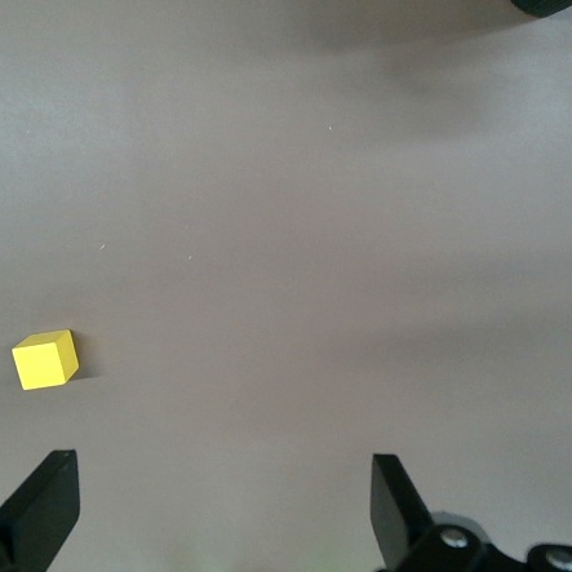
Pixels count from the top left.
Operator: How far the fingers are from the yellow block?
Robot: approx. 43.7 cm
